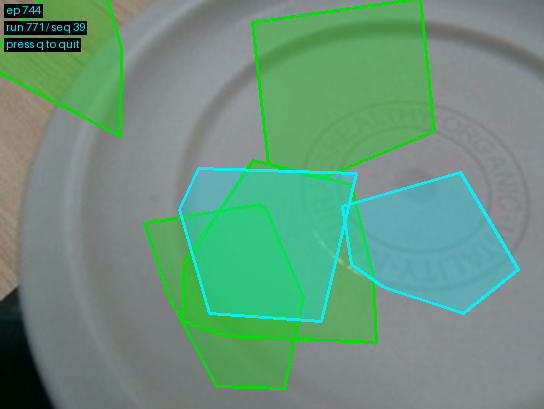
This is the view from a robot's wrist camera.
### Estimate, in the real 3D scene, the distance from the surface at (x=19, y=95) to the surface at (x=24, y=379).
About 146 millimetres.

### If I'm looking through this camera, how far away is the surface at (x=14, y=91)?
About 185 millimetres.

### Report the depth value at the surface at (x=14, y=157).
About 169 millimetres.

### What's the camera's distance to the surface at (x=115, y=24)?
About 201 millimetres.

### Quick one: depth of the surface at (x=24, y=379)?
About 63 millimetres.

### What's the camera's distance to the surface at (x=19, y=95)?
About 184 millimetres.

